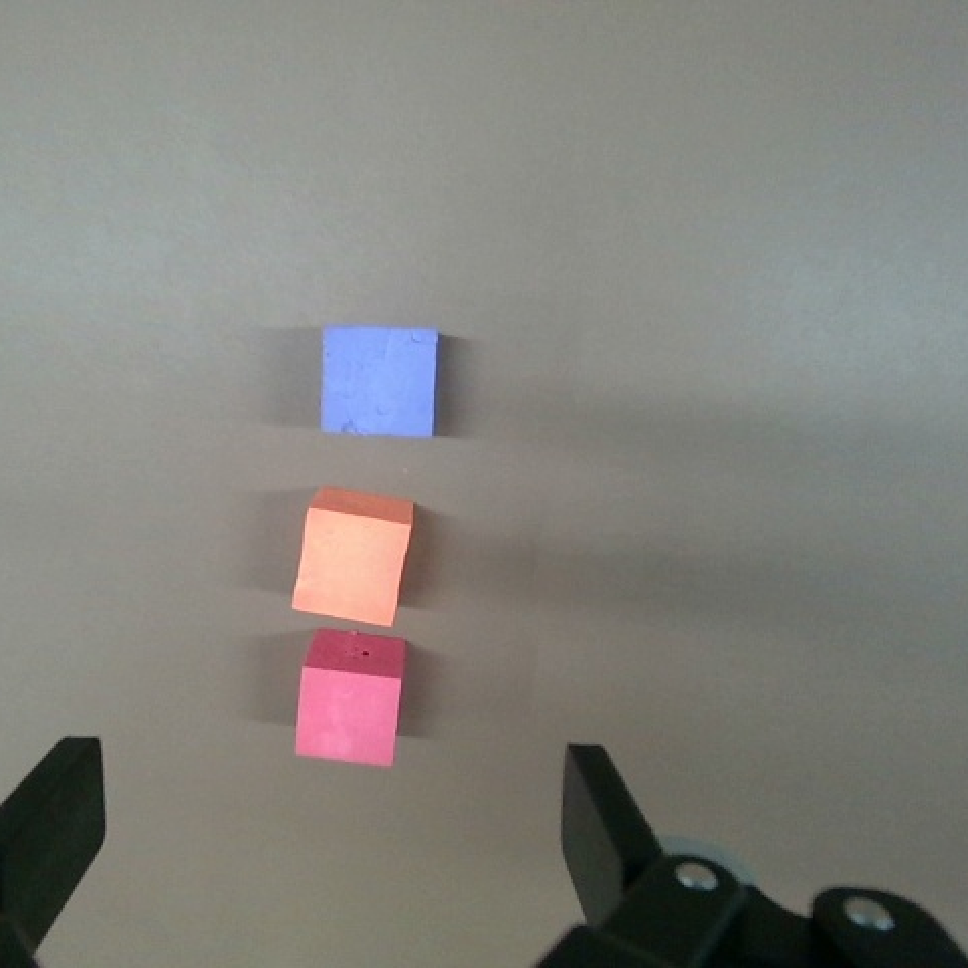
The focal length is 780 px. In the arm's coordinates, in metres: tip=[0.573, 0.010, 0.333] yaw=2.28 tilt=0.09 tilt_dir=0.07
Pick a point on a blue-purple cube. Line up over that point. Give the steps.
Blue-purple cube: at (380, 368)
Where the gripper would land: (391, 522)
Error right in the image ≈ -0.005 m
Error up in the image ≈ 0.087 m
Image right, in the arm's axes = (cos(yaw), sin(yaw)) = (cos(2.28), sin(2.28)) = (-0.651, 0.759)
Image up, in the arm's axes = (-sin(yaw), cos(yaw)) = (-0.759, -0.651)
Move = error right · image right + error up · image up = -0.005 · (-0.651, 0.759) + 0.087 · (-0.759, -0.651) = (-0.063, -0.060) m
Target = tip + move = (0.573, 0.010) + (-0.063, -0.060) = (0.510, -0.050) m
Length of the move = √((-0.063)² + (-0.060)²) = 0.087 m
Already lined up (within 0.02 m)? 0.087 ≥ 0.02, so no
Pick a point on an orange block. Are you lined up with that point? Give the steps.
Orange block: at (357, 533)
Where the gripper would land: (391, 522)
Error right in the image ≈ -0.019 m
Error up in the image ≈ -0.006 m
Image right, in the arm's axes = (cos(yaw), sin(yaw)) = (cos(2.28), sin(2.28)) = (-0.651, 0.759)
Image up, in the arm's axes = (-sin(yaw), cos(yaw)) = (-0.759, -0.651)
Move = error right · image right + error up · image up = -0.019 · (-0.651, 0.759) + (-0.006) · (-0.759, -0.651) = (0.017, -0.011) m
Target = tip + move = (0.573, 0.010) + (0.017, -0.011) = (0.590, -0.001) m
Length of the move = √(0.017² + (-0.011)²) = 0.02025 m
Lined up (within 0.02 m)? 0.02025 ≥ 0.02, so no
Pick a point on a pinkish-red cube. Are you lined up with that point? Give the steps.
Pinkish-red cube: at (351, 676)
Where the gripper would land: (391, 522)
Error right in the image ≈ -0.026 m
Error up in the image ≈ -0.093 m
Image right, in the arm's axes = (cos(yaw), sin(yaw)) = (cos(2.28), sin(2.28)) = (-0.651, 0.759)
Image up, in the arm's axes = (-sin(yaw), cos(yaw)) = (-0.759, -0.651)
Move = error right · image right + error up · image up = -0.026 · (-0.651, 0.759) + (-0.093) · (-0.759, -0.651) = (0.088, 0.041) m
Target = tip + move = (0.573, 0.010) + (0.088, 0.041) = (0.661, 0.051) m
Length of the move = √(0.088² + 0.041²) = 0.097 m
Lined up (within 0.02 m)? 0.097 ≥ 0.02, so no
